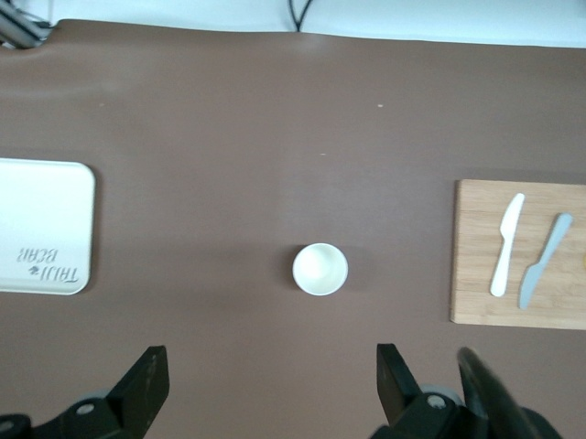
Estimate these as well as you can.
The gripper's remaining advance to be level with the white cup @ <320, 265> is 417 mm.
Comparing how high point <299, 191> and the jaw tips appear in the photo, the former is higher.
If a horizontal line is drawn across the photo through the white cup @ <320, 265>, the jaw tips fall below it.
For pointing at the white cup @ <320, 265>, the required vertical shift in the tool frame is down.
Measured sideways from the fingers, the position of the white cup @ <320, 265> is 58 mm to the right.
